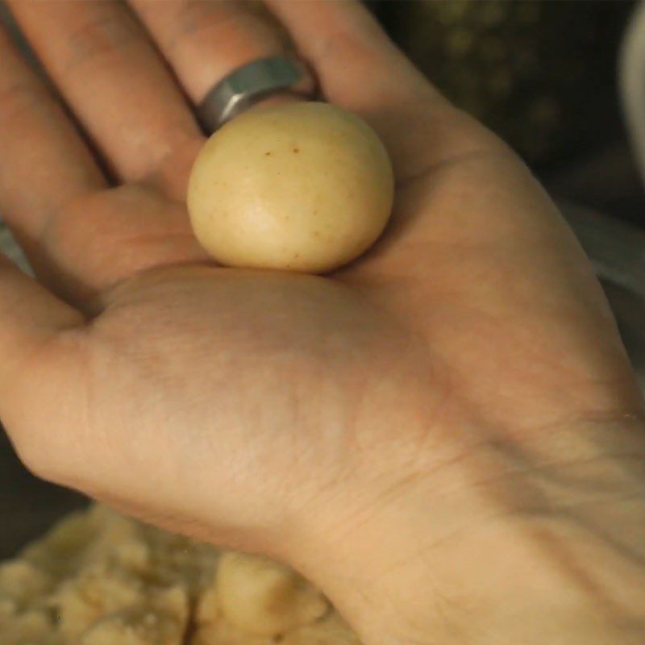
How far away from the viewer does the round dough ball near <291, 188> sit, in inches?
About 8.5 inches.
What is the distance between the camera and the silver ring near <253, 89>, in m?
About 0.252 meters.
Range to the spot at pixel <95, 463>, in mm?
About 205 millimeters.
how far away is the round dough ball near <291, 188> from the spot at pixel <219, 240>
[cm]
About 1.5 centimeters.
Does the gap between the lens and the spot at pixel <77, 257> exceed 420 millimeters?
No.
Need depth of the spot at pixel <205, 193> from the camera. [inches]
About 8.7 inches.
